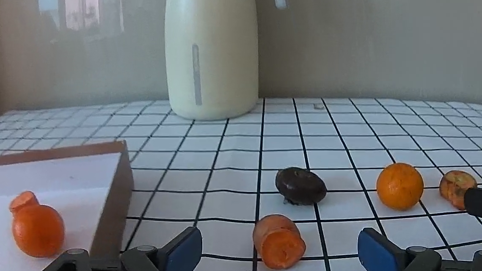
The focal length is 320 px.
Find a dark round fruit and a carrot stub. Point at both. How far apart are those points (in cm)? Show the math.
Dark round fruit: at (300, 185), depth ≈ 24.5 cm
Carrot stub: at (279, 241), depth ≈ 18.4 cm
Difference in the image plane ≈ 3.2 cm
Depth difference = 24.5 − 18.4 = 6.1 cm
Total distance = √(difference in the image plane² + depth difference²) = √(3.2² + 6.1²) = 6.9 cm
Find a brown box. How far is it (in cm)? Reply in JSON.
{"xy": [111, 203], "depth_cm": 19.3}
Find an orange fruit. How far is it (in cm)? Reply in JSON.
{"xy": [37, 229], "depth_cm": 16.3}
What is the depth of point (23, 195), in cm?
19.9
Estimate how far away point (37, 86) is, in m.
0.495
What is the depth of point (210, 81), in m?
0.390
